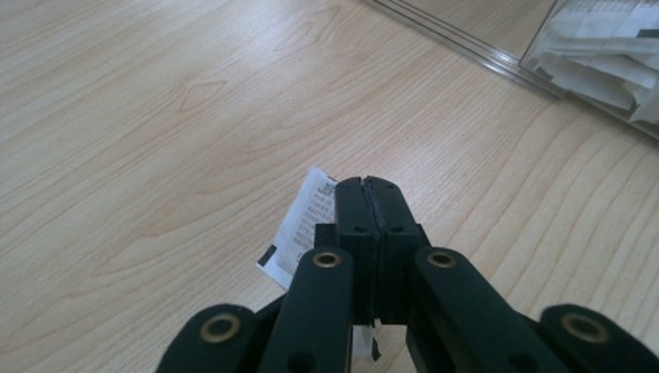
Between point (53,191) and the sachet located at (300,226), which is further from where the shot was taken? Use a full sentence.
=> Of the sachet located at (300,226) and point (53,191), the more remote from the camera is point (53,191).
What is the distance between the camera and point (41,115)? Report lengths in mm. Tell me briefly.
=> The distance between the lens and point (41,115) is 186mm.
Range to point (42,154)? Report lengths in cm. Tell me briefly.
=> The z-distance from the camera to point (42,154) is 17.3cm.
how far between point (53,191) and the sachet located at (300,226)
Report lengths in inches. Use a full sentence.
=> In the real scene, point (53,191) and the sachet located at (300,226) are separated by 4.9in, point to point.
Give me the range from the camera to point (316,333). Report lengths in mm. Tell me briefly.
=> Point (316,333) appears at a camera distance of 54mm.
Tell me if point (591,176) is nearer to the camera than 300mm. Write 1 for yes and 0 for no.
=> 1
